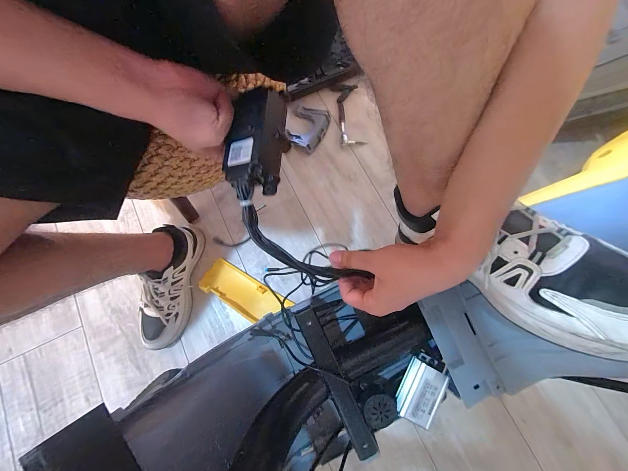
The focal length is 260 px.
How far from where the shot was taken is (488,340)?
363mm

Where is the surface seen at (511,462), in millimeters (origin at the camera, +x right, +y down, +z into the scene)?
(411, 473, 550)

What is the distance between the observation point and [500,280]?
0.850ft

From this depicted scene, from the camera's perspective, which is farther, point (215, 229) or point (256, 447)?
point (215, 229)

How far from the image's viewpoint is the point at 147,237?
521mm

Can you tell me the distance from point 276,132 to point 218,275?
460mm

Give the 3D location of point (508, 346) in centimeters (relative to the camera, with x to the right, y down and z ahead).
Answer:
(25.6, 14.6, 34.8)

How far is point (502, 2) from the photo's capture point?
0.446 feet

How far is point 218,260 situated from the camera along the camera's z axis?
25.97 inches

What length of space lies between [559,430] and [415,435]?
1.019 ft

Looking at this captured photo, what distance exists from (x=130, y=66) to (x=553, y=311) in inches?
17.20

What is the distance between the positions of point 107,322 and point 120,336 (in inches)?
1.88

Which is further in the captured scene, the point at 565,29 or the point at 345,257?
the point at 345,257

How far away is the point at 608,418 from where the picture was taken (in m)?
0.57

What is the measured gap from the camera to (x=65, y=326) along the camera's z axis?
629mm

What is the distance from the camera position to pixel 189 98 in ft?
0.85

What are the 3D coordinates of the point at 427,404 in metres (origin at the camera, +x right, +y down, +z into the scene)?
(0.165, 0.245, 0.385)

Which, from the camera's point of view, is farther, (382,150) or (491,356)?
(382,150)

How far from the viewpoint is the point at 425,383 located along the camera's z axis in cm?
39.1

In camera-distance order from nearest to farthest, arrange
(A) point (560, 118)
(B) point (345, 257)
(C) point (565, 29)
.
1. (C) point (565, 29)
2. (A) point (560, 118)
3. (B) point (345, 257)

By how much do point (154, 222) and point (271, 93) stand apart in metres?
0.58

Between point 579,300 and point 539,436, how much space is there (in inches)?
22.71

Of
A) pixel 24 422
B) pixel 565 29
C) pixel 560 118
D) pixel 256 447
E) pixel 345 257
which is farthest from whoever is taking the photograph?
pixel 24 422
